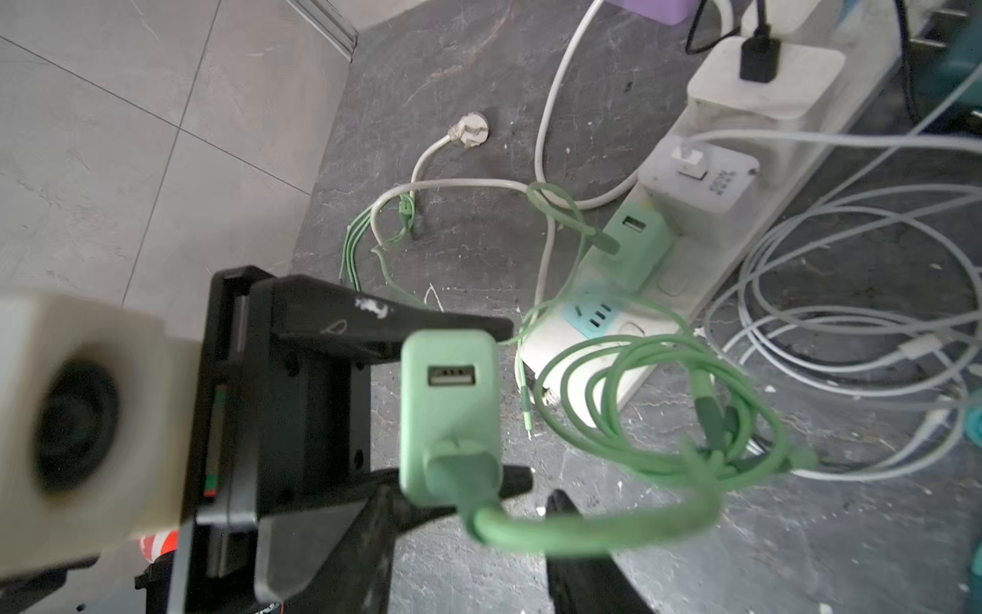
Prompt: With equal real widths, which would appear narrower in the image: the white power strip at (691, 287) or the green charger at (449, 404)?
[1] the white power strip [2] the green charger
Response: [1]

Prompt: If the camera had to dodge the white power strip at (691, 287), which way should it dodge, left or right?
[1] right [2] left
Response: [2]

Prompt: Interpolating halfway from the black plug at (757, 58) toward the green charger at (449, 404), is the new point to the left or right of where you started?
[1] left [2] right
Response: [1]

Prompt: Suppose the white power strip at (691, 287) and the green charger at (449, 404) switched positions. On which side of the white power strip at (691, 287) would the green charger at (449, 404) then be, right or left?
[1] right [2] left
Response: [1]

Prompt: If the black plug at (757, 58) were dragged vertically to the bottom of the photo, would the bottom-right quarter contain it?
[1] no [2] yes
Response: [2]

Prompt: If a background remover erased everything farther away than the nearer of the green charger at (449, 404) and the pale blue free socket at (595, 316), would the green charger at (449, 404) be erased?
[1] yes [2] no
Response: [2]

